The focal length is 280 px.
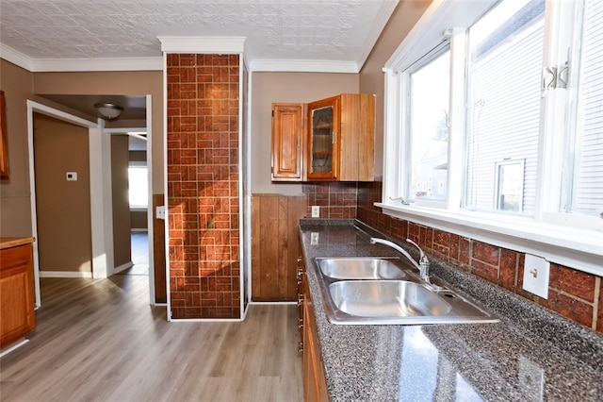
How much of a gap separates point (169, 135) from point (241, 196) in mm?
850

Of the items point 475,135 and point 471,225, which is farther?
point 475,135

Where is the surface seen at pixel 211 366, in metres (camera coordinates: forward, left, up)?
(1.94, 0.63, -1.17)

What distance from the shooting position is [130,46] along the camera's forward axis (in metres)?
2.55

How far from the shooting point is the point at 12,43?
8.16 feet

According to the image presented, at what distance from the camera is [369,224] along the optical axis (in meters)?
2.44

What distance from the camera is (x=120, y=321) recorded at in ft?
8.50

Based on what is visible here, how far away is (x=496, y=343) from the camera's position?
737 mm

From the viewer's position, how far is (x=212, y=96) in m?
2.48

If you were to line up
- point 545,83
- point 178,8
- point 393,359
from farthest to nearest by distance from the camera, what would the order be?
point 178,8
point 545,83
point 393,359

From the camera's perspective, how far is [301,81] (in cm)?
291

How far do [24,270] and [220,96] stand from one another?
2.10 metres

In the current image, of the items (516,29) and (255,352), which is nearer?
(516,29)

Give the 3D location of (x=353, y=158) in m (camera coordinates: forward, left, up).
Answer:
(2.32, -0.44, 0.36)

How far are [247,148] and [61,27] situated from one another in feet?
5.72

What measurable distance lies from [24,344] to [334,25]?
11.5 ft

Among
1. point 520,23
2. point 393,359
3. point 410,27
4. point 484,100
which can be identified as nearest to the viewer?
point 393,359

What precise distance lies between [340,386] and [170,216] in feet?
7.78

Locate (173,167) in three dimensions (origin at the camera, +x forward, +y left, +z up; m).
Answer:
(2.52, 1.17, 0.31)

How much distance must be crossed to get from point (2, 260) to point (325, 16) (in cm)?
294

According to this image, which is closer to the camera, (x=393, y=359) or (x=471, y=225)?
(x=393, y=359)

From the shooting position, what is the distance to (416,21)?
154 centimetres

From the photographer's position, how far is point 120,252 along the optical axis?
4098mm
